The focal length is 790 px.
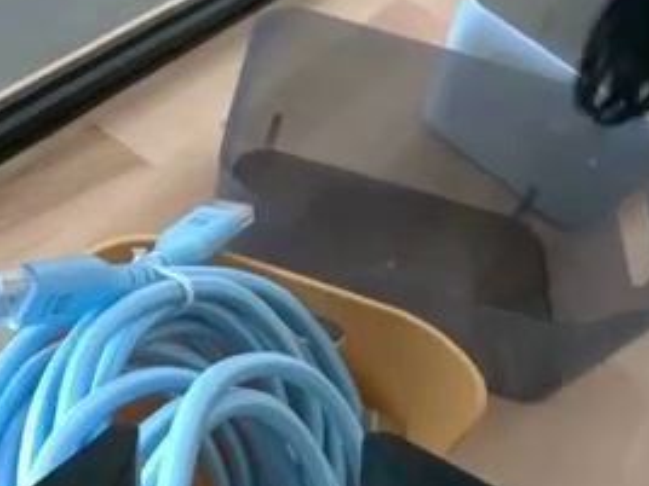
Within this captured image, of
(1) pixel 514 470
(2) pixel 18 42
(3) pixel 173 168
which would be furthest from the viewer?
(2) pixel 18 42

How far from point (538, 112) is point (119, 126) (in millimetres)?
222

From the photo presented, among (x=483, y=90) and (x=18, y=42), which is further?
(x=18, y=42)

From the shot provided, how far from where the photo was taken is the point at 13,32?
1917mm

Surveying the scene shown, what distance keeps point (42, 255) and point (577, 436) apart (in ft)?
0.847

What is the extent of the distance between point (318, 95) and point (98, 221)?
0.494 ft

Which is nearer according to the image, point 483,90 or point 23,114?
point 23,114

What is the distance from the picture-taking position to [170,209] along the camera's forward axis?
39.3 centimetres

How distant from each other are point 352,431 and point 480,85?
0.824ft

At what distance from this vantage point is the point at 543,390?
0.373m

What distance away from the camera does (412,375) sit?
0.284m

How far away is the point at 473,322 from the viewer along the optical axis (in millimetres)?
343

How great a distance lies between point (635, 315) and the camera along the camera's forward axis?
34.4 cm

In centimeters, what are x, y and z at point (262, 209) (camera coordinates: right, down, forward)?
(-3.3, -1.7, 40.9)

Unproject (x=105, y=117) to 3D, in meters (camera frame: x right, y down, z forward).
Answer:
(-0.120, -0.069, 0.423)

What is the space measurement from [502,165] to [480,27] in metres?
0.076

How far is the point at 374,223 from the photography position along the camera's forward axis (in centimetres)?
42.8

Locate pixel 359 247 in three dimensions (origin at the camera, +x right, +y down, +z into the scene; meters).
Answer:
(0.016, 0.003, 0.412)

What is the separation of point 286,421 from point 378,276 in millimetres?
187

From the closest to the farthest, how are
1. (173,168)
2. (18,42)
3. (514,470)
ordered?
1. (514,470)
2. (173,168)
3. (18,42)

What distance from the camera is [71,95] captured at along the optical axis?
40.4 centimetres

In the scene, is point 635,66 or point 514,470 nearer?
point 514,470

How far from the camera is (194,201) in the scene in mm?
401
